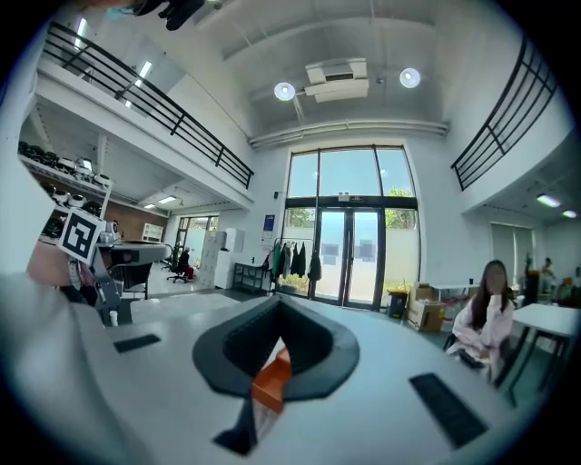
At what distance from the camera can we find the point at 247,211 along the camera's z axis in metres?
3.83

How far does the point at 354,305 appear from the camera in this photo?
104.86 inches

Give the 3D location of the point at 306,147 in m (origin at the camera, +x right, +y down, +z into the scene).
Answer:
(0.637, -2.498, 3.646)

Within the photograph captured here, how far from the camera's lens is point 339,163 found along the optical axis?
11.095ft

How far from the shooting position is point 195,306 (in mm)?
631

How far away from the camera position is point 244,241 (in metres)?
3.68

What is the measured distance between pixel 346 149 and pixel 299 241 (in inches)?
115.09

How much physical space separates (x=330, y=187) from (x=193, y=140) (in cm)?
342.9

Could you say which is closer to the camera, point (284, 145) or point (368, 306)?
point (368, 306)

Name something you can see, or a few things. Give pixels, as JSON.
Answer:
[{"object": "orange box", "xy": [270, 380]}]

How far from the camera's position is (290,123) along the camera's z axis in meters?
3.72

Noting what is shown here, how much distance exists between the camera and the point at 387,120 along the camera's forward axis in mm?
2350

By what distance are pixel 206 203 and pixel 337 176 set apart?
13.967 feet

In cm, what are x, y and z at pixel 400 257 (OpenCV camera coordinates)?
(257.0, 56.4, 247.9)

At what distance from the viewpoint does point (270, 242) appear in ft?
11.11

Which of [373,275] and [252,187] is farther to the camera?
[252,187]

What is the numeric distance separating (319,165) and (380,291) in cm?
350.8
